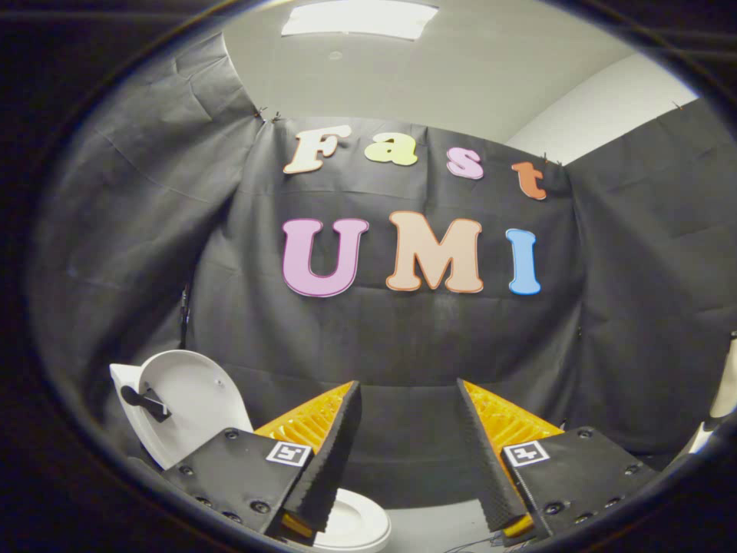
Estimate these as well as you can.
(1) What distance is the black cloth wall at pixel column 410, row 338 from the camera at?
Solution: around 76.4 centimetres
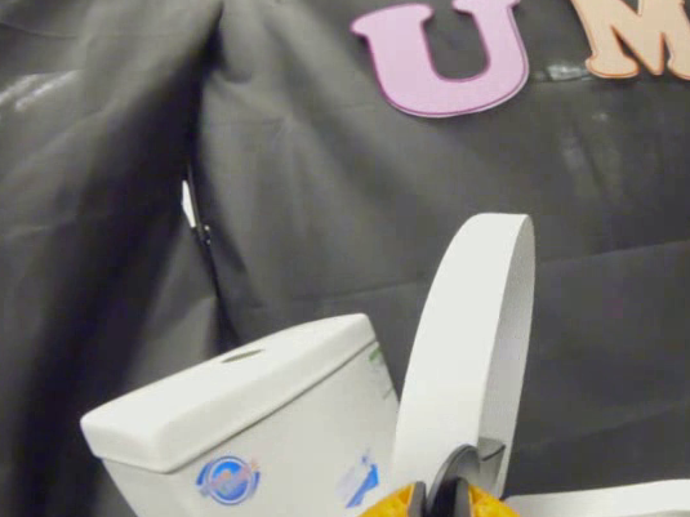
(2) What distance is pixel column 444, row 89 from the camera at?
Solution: around 67.1 centimetres
